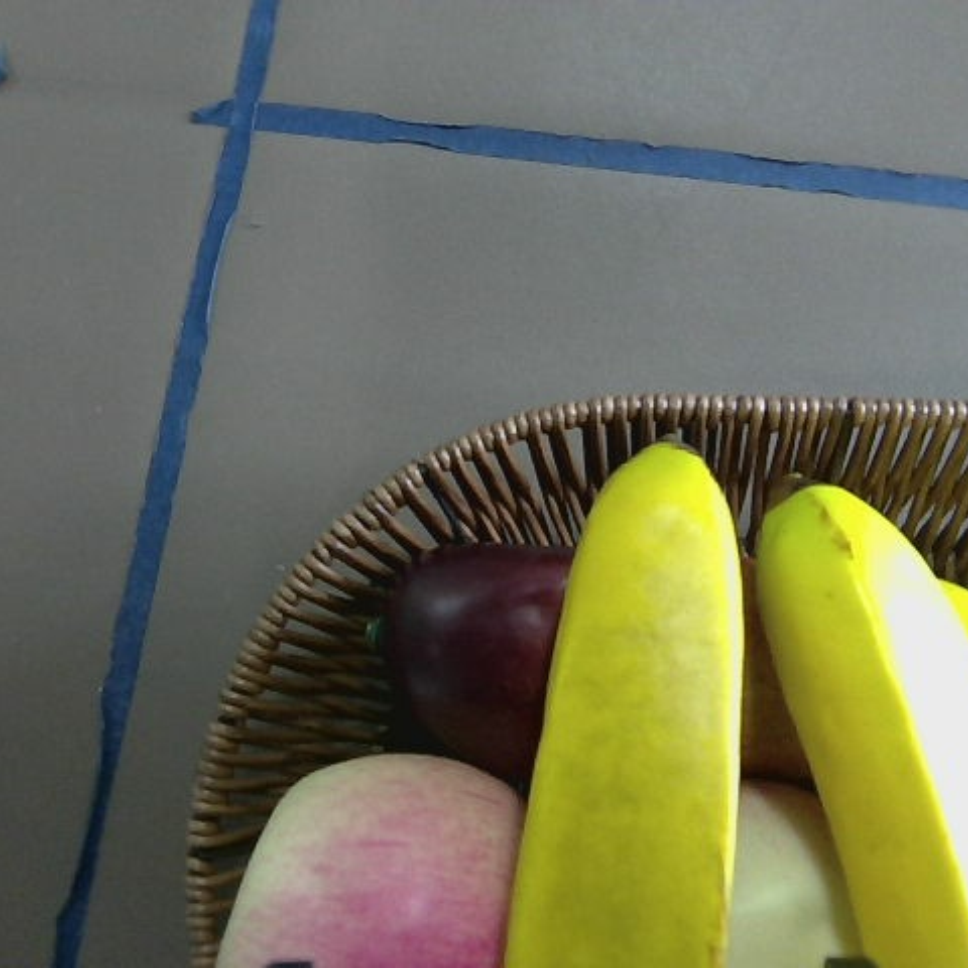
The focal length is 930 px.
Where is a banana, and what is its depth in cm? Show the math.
Location: (626, 858)
Opposite edges: (547, 700), (739, 720)
Size in the image = sqrt((739 - 547)**2 + (720 - 700)**2) = 193 px
Real size ~ 3.6 cm
Distance from the camera = focal length * real size / size in the image = 930 * 3.6 / 193 = 17.3 cm
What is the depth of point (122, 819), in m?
0.28
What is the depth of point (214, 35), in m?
0.31
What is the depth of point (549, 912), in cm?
16.9
